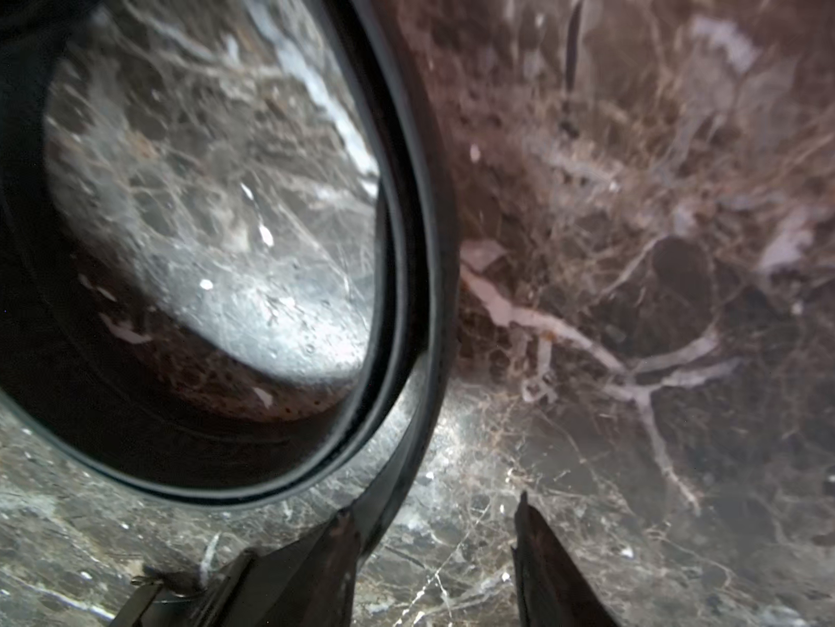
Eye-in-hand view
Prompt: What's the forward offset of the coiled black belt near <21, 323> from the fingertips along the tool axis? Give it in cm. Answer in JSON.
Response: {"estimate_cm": 3.8}

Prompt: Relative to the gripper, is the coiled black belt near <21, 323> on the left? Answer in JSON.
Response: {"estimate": true}

